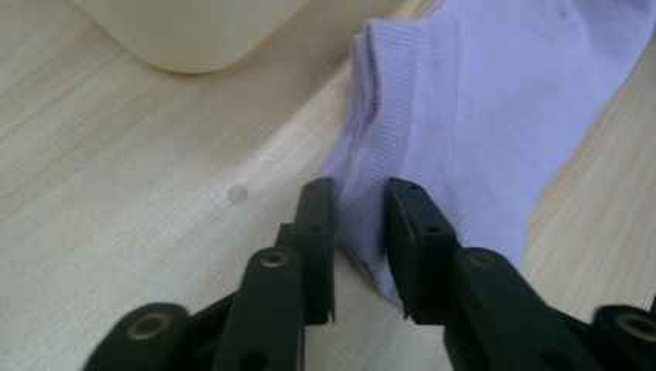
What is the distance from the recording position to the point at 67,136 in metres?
0.101

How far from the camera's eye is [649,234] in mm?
148

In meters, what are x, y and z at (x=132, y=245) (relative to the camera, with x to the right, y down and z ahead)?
(-0.058, 0.017, 0.098)

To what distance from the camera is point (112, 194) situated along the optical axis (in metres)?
0.100

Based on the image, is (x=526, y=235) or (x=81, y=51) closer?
(x=81, y=51)

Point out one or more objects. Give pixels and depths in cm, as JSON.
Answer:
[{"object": "ribbed cuff", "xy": [403, 101], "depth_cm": 9.8}]

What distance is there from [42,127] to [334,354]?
0.113 metres

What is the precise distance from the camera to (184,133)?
11.0 centimetres

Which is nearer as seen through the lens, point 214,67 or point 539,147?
point 214,67

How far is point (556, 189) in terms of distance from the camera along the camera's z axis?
0.142 meters

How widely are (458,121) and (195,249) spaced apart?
9.7cm

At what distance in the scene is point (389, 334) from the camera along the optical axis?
11.0 centimetres

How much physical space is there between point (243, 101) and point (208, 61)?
0.67 inches

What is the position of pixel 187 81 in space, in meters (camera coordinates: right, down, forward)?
(-0.048, -0.036, 0.114)

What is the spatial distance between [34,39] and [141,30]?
4.0 centimetres

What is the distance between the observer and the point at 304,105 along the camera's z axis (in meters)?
0.123

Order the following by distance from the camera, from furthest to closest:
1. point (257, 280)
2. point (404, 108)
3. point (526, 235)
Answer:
point (526, 235)
point (404, 108)
point (257, 280)

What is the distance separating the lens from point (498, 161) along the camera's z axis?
0.121 m
